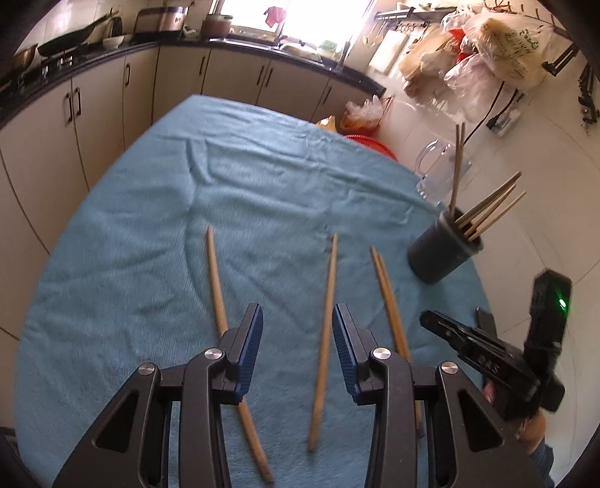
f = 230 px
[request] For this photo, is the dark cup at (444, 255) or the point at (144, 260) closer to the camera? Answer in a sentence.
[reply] Measured from the camera, the closer of the dark cup at (444, 255) and the point at (144, 260) is the point at (144, 260).
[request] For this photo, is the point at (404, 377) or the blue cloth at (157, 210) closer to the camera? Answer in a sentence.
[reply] Measured from the camera, the closer of the point at (404, 377) and the blue cloth at (157, 210) is the point at (404, 377).
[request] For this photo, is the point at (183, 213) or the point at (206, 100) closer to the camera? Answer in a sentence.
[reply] Measured from the camera, the closer of the point at (183, 213) and the point at (206, 100) is the point at (183, 213).
